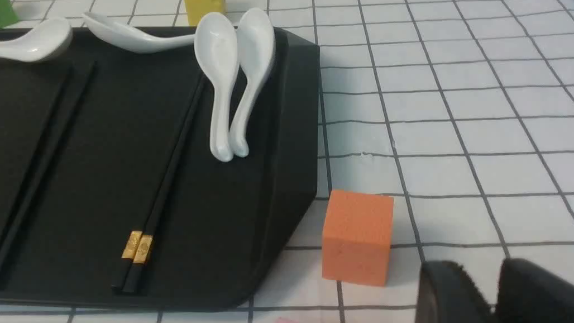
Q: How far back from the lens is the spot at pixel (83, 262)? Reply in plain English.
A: Estimated at 28.9 centimetres.
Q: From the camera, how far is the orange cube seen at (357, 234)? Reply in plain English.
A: Somewhere near 26.5 centimetres.
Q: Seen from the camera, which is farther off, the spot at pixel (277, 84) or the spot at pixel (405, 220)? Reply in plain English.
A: The spot at pixel (277, 84) is more distant.
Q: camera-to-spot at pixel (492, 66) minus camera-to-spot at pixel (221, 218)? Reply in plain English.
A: About 13.8 centimetres further away.
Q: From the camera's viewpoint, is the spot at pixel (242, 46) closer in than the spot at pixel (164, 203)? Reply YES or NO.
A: NO.
